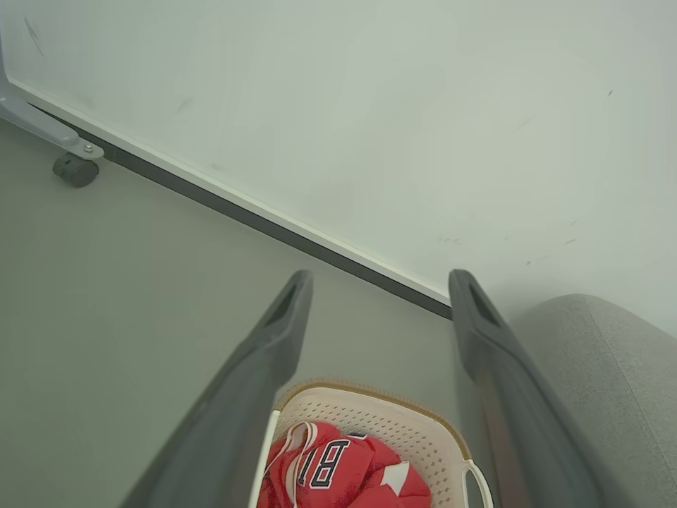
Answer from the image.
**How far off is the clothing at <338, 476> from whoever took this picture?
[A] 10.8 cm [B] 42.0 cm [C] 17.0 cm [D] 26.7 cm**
[B] 42.0 cm

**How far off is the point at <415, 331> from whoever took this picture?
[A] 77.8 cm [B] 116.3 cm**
[A] 77.8 cm

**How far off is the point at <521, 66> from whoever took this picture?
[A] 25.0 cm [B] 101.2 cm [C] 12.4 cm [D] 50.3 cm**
[D] 50.3 cm

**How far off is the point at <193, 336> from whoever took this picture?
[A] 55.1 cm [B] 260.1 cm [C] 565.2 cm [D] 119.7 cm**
[A] 55.1 cm

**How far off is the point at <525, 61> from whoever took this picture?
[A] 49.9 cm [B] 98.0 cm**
[A] 49.9 cm

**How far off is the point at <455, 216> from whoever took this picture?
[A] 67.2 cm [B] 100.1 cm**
[A] 67.2 cm

